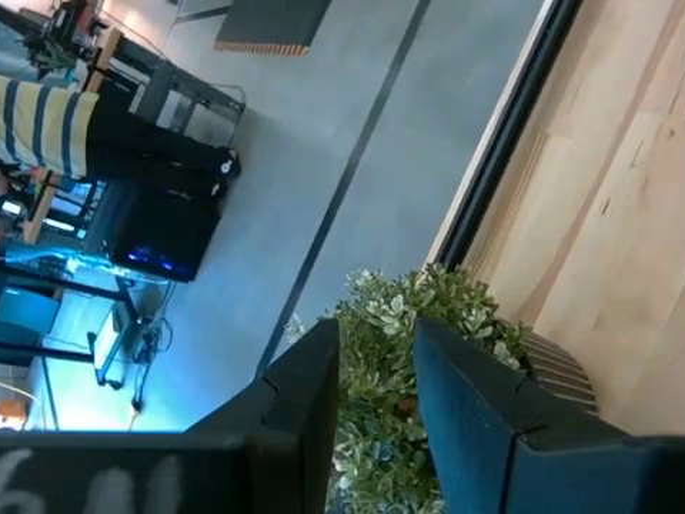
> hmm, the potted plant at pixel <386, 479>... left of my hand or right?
right
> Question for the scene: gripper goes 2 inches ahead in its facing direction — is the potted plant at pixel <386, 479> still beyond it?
yes
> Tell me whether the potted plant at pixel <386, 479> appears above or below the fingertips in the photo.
below
